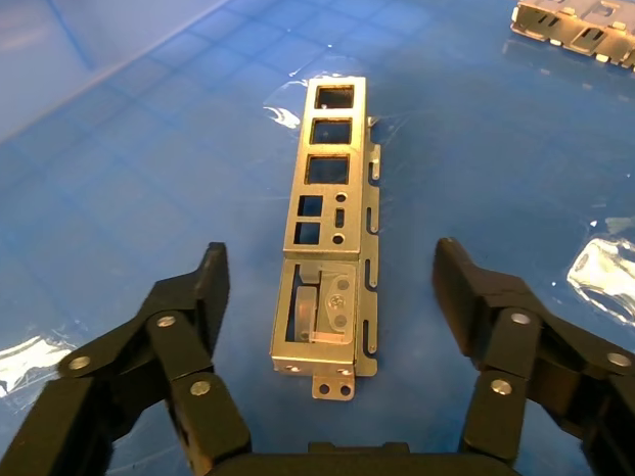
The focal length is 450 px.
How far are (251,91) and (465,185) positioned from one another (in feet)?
0.376

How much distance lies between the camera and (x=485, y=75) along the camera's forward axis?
0.712ft

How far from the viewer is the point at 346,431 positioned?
0.136 metres

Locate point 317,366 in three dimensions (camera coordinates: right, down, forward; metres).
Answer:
(0.000, 0.039, 0.134)

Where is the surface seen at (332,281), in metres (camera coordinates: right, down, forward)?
(0.005, 0.014, 0.143)

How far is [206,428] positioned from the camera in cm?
8.0

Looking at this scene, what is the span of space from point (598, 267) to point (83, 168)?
21.8 cm

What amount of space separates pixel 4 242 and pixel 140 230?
0.060 metres

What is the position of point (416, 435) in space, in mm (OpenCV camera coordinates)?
(30, 60, 134)

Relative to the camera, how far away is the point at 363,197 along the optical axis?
6.21 inches

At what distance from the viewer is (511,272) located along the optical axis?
0.160 metres

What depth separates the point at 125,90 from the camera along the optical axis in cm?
23.3

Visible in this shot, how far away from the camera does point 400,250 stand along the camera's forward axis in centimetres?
16.8

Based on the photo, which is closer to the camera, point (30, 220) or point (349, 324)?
point (349, 324)

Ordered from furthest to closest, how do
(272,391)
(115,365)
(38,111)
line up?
1. (38,111)
2. (272,391)
3. (115,365)

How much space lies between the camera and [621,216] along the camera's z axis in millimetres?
170

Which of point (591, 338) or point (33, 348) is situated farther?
point (33, 348)

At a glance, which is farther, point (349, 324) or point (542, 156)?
point (542, 156)

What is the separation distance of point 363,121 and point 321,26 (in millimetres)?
104

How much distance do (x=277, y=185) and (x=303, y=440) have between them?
0.102 metres

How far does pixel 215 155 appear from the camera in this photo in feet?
0.662

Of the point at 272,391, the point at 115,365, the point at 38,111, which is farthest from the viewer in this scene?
the point at 38,111

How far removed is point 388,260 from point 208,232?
0.072 metres
